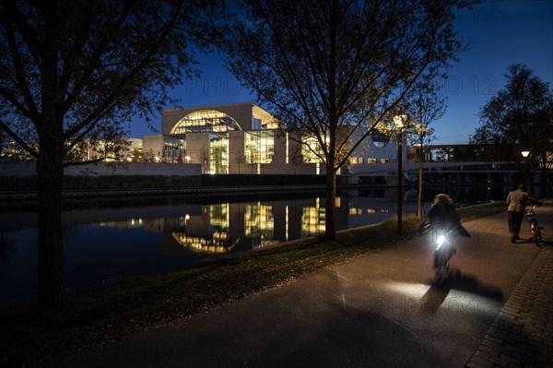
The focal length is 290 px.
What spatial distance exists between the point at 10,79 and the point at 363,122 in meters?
10.7

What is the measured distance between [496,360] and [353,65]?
850cm

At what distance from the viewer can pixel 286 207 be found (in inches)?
992

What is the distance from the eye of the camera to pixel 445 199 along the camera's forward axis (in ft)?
22.7

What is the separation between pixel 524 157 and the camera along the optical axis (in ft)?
72.5

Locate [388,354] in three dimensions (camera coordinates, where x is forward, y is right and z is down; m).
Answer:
(3.47, 1.36, 2.07)

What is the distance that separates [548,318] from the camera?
4.39 meters

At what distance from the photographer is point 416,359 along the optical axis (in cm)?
339

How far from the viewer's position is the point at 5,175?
112ft

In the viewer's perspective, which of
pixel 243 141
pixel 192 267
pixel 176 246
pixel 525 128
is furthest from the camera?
pixel 243 141

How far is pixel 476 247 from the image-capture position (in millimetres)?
8930

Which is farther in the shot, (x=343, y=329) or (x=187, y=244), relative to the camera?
(x=187, y=244)

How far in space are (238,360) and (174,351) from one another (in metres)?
0.82

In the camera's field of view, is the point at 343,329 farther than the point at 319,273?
No

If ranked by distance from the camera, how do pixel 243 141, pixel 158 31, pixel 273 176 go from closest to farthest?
pixel 158 31, pixel 273 176, pixel 243 141

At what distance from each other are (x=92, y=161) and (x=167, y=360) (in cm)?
378

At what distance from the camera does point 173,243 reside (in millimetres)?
12125

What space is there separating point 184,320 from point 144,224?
1313cm

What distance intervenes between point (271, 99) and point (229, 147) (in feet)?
223

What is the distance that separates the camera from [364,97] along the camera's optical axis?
36.1ft

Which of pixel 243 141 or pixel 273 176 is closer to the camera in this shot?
pixel 273 176

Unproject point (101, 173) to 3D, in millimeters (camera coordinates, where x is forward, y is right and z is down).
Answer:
(42469, -25897, -1503)

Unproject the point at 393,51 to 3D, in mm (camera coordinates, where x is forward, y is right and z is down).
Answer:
(9367, 3813, -4341)
